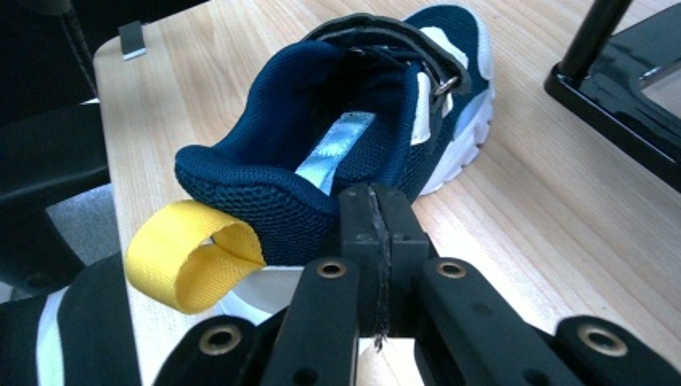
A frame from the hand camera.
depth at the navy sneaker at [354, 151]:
16.1 cm
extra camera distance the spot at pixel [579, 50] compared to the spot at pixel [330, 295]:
13.7 cm
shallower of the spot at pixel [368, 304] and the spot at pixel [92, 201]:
the spot at pixel [368, 304]
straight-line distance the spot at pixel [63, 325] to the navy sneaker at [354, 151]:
25.6 cm
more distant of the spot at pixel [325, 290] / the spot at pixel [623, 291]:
the spot at pixel [623, 291]
